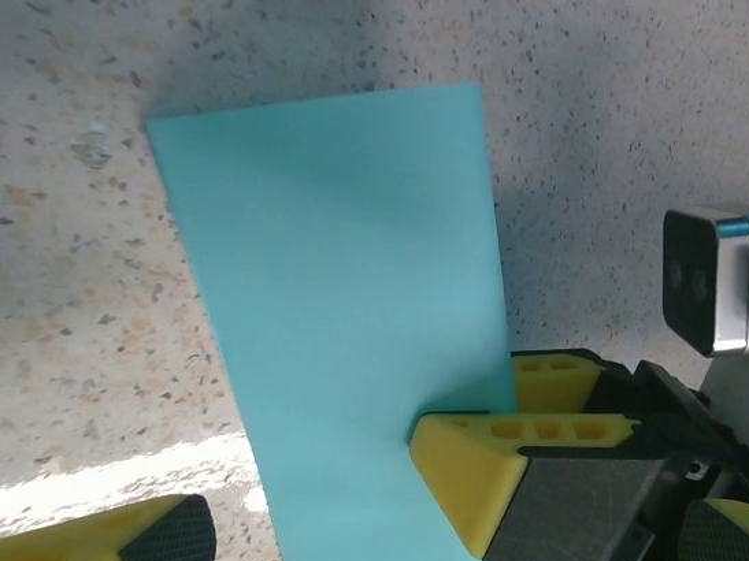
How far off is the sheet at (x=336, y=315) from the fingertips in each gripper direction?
3.1 cm left; 0.8 cm up; 6.6 cm forward
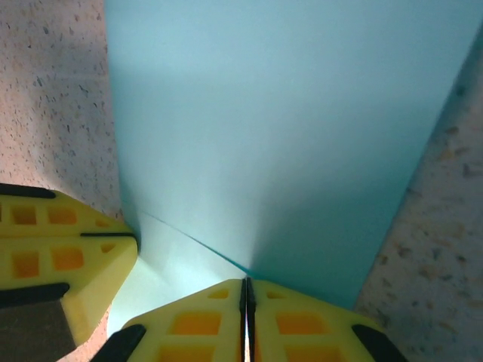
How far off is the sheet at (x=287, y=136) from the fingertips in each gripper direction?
1.0 cm right; 5.0 cm up; 0.4 cm forward
